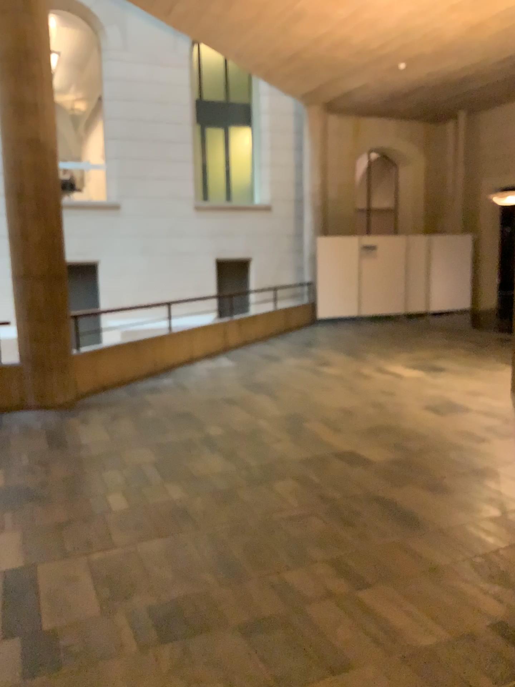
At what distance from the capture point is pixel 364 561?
2.93 metres

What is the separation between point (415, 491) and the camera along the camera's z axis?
3.76 metres

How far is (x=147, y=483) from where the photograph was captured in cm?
400

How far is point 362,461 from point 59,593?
233 centimetres

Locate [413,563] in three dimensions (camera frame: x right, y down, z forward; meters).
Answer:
(0.77, 1.10, 2.88)

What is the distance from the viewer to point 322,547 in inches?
121

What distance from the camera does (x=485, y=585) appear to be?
106 inches

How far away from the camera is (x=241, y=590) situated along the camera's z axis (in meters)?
2.70

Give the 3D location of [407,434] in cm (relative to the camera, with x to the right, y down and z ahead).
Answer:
(124, 77, 482)

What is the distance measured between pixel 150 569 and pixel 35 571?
0.58 metres

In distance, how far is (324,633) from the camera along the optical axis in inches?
93.7

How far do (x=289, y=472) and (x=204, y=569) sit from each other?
134 cm

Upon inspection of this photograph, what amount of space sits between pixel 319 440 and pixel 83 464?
1.86 m

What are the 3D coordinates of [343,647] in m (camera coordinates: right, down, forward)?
(0.34, 1.21, 2.30)

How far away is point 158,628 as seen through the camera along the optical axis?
8.02ft

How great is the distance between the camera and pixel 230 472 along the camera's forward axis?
4156 mm
